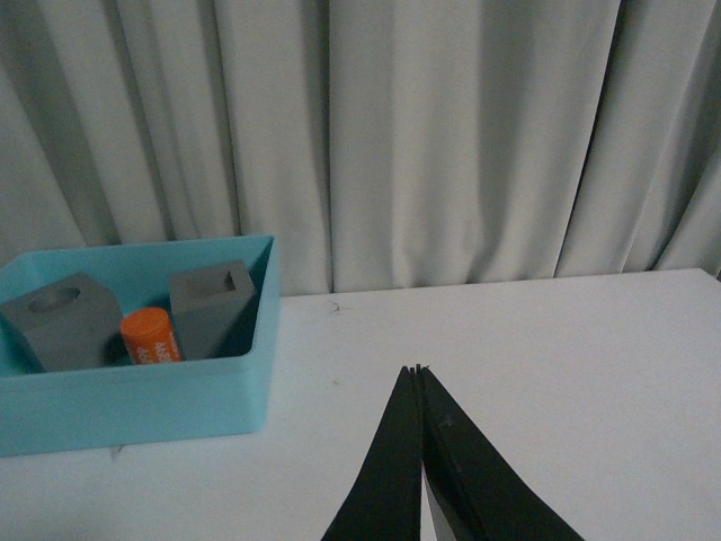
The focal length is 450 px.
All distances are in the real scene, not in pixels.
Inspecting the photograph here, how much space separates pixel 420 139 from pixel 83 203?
1.373 ft

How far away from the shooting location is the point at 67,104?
1.584 feet

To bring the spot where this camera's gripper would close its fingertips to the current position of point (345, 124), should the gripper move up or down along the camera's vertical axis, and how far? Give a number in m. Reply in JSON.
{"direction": "up", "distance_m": 0.185}

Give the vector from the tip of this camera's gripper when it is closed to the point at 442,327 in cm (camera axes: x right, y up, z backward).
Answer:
(9.4, -4.2, -46.6)

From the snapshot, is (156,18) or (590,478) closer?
(590,478)

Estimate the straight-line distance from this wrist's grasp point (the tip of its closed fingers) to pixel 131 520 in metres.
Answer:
0.371

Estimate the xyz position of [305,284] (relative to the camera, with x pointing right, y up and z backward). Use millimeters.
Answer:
(-77, -12, -630)

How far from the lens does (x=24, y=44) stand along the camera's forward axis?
454 mm

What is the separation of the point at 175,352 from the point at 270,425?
13.1cm

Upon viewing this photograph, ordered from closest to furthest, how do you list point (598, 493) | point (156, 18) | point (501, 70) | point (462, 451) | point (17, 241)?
1. point (462, 451)
2. point (598, 493)
3. point (156, 18)
4. point (501, 70)
5. point (17, 241)

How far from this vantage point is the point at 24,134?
48.9cm

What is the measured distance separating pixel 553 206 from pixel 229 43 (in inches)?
16.58

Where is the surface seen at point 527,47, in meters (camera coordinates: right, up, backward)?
(0.173, 0.236, -0.461)

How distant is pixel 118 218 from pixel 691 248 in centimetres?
77.3

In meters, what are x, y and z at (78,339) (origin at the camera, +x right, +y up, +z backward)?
(-0.302, -0.068, -0.475)

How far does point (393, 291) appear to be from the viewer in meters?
0.639

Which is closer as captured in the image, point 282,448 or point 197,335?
point 282,448

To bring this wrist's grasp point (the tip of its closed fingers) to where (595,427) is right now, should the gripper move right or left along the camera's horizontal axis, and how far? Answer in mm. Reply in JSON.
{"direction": "right", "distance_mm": 218}

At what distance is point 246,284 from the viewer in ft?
1.657

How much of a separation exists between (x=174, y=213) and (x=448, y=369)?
37.9 centimetres

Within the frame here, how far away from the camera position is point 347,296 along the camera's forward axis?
24.73 inches

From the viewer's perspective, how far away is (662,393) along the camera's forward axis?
0.463 m

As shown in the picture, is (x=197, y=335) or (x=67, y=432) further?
(x=197, y=335)

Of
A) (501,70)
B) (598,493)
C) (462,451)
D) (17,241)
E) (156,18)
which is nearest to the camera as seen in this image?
(462,451)

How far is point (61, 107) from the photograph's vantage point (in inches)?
19.14

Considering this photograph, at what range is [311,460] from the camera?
1.334 feet

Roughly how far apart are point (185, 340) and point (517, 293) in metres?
0.434
